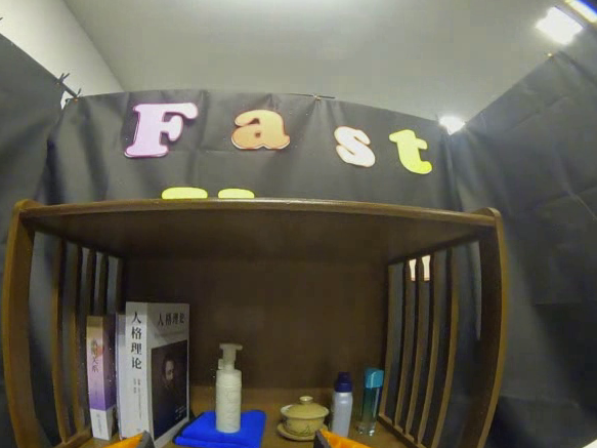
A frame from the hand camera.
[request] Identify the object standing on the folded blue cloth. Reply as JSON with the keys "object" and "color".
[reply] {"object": "pump bottle", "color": "white"}
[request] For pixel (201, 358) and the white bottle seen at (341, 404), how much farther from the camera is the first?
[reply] 106 millimetres
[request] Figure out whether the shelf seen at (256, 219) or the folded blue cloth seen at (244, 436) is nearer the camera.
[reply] The shelf
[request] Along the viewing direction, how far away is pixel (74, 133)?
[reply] 1102 millimetres
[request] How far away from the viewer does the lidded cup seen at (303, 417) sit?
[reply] 439 millimetres
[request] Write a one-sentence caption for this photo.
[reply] A wooden shelf holds books, bottles and a lidded cup beneath colorful letters spelling "Fast" on a dark backdrop.
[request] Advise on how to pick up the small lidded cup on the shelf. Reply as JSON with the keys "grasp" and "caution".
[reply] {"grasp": "hold the saucer or the body of the cup gently and keep it level", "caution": "do not lift it by the lid, which may be loose, and avoid knocking it because it could be fragile"}
